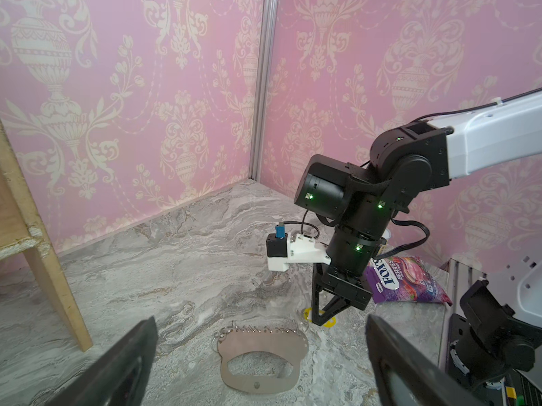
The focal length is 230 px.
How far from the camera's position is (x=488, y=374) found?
369 millimetres

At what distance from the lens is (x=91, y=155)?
1.674 feet

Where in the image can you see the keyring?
(263, 342)

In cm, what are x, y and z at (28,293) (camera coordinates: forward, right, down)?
(41.7, -46.2, 16.2)

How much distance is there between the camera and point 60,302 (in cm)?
30.3

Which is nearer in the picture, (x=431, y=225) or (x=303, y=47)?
(x=431, y=225)

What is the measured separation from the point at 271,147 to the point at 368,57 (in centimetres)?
43.1

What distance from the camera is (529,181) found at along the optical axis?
53.3 centimetres

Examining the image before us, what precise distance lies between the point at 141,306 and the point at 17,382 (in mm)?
170

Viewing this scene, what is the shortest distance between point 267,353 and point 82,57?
2.082 feet

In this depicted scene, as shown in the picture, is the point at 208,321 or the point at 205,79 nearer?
the point at 208,321

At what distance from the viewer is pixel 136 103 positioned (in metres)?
0.543

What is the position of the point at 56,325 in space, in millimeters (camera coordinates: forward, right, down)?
(379, -369, 197)

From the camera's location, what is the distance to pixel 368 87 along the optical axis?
660 mm

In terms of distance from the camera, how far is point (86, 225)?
556mm

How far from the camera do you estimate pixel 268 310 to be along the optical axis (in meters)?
0.457

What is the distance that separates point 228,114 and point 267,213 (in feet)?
1.153

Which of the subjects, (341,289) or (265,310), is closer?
(341,289)
